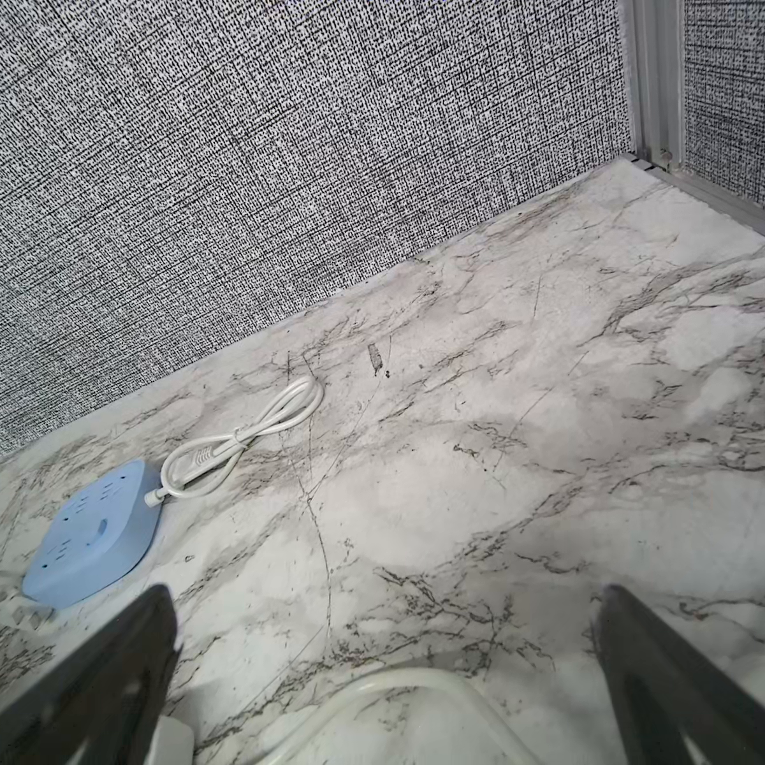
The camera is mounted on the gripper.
**The gripper must shift which way to line up with the blue socket block near column 99, row 537, left or right?**
left

**how far ahead along the gripper direction is the blue socket block near column 99, row 537**
about 17.9 cm

